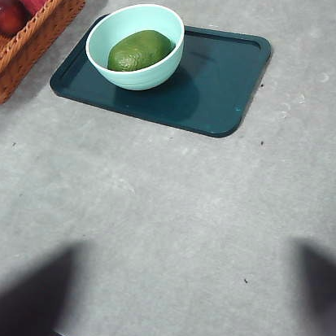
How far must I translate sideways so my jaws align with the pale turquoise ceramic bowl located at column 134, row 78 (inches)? 2.3 in to the left
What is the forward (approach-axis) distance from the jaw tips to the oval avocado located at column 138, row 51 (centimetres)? 35.1 cm
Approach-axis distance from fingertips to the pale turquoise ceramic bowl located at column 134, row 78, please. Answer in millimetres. 314 mm
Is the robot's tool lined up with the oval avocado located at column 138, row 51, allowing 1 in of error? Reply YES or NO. NO
